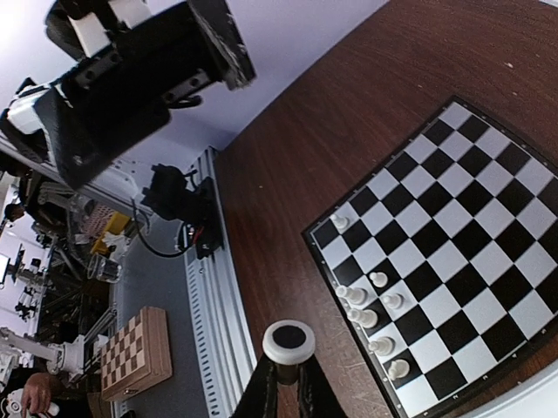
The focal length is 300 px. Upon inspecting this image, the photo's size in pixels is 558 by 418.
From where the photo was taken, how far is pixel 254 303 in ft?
1.385

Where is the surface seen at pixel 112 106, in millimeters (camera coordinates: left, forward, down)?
(110, 162, -65)

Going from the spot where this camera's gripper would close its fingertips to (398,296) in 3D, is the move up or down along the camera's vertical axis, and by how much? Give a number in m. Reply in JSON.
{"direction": "down", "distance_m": 0.035}

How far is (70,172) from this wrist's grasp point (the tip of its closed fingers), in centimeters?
11.9

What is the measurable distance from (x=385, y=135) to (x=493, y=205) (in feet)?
0.620

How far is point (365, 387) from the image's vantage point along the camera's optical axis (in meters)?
0.265

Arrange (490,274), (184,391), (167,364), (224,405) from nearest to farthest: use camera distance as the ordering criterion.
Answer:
(490,274)
(224,405)
(184,391)
(167,364)

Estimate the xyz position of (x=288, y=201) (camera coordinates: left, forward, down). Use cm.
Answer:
(-0.7, 46.6, -0.8)

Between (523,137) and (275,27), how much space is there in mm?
503

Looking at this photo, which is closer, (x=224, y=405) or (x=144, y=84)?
(x=144, y=84)

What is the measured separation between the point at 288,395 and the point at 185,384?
0.226 metres

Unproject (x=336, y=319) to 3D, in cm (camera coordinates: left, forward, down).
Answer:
(-6.2, 32.7, 13.2)

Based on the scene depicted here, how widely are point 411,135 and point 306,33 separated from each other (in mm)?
373

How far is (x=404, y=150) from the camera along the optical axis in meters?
0.343

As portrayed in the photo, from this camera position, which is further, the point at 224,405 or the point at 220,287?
the point at 220,287

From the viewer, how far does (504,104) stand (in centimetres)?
28.1

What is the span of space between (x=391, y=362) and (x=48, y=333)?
13.086ft

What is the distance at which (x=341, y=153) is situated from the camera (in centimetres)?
43.4

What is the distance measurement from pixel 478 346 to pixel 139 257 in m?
0.801

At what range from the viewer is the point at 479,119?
0.932 feet

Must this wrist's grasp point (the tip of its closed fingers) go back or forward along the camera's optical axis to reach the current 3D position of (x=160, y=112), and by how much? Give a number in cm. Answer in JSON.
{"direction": "forward", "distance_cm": 8.4}

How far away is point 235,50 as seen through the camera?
0.114 metres

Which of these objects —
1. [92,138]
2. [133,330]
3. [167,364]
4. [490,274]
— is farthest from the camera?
[133,330]

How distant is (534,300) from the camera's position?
183 mm

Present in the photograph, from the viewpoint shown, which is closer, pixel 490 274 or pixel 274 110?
pixel 490 274

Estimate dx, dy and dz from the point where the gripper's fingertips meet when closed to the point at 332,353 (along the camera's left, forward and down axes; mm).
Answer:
(-55, 218, 114)

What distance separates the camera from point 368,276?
306mm
